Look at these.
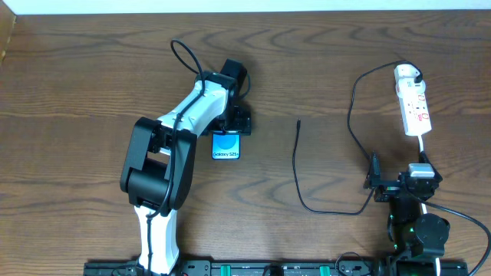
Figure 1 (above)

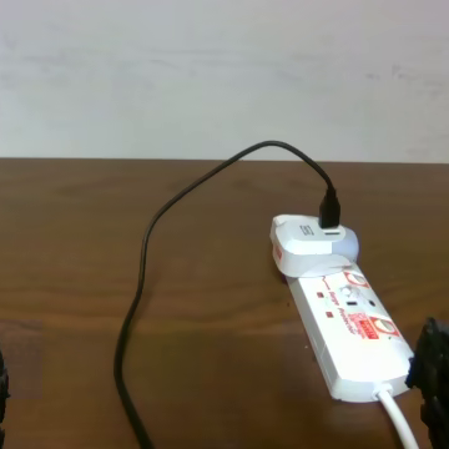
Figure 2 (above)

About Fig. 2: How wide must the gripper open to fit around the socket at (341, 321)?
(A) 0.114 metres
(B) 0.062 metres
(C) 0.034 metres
B
